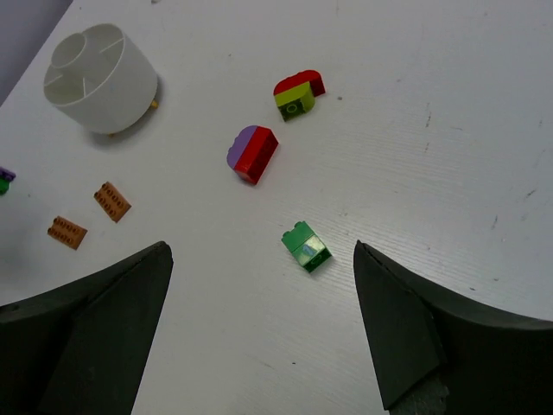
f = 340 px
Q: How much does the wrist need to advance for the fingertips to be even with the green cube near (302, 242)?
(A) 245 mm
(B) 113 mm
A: B
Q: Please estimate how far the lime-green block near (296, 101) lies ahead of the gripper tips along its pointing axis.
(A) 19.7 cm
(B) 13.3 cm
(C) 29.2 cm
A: C
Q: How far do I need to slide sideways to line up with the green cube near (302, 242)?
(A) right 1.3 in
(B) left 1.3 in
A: A
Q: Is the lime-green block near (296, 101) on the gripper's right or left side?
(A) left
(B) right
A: B
